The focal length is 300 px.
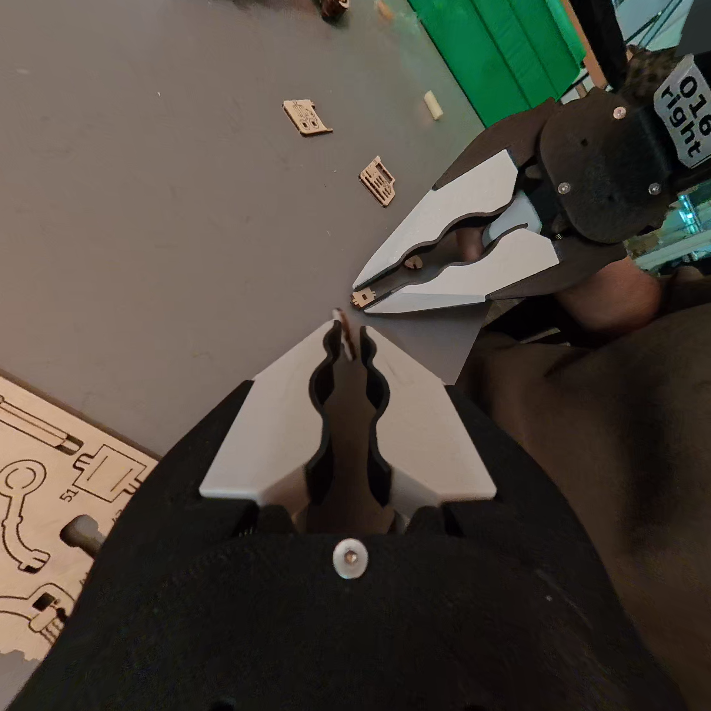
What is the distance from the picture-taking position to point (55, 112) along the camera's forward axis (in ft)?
0.374

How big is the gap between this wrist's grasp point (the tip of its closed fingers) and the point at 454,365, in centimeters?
10.4

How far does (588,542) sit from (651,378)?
22.7cm

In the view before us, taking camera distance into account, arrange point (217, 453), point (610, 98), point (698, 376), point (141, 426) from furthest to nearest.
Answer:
point (698, 376) > point (610, 98) > point (141, 426) > point (217, 453)

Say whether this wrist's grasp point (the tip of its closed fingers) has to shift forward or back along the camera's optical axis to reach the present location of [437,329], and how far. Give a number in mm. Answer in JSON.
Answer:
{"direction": "forward", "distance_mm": 69}

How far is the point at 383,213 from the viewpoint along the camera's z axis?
22.1 cm

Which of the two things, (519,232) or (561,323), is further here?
(561,323)

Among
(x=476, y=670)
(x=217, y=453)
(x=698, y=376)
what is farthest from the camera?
(x=698, y=376)

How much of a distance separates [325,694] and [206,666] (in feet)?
0.053

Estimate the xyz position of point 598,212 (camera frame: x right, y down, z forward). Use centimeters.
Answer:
(12.0, -7.1, 14.7)

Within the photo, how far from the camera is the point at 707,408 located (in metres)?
0.176

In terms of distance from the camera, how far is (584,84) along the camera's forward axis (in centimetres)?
122.0

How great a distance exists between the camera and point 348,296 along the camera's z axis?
0.178 metres

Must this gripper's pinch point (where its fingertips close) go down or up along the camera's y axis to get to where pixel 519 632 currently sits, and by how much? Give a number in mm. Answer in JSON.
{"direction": "down", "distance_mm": 54}

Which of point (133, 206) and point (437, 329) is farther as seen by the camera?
point (437, 329)

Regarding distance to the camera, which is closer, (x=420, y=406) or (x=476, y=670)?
(x=476, y=670)

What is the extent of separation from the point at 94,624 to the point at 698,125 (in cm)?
23.9

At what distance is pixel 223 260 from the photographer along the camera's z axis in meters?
0.138

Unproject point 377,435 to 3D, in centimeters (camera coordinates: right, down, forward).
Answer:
(0.6, 2.1, 7.8)

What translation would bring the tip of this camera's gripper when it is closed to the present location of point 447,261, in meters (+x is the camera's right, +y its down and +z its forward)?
(0.077, -0.064, 0.096)

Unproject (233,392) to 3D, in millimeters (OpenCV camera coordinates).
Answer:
(-37, 11, 91)

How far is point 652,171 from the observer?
14.5 centimetres

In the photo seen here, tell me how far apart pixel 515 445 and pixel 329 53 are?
12.17 inches

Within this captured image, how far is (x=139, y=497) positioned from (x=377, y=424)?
56 mm

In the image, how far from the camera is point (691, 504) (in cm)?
15.3

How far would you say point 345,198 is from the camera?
19.9 cm

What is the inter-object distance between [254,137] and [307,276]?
0.085 metres
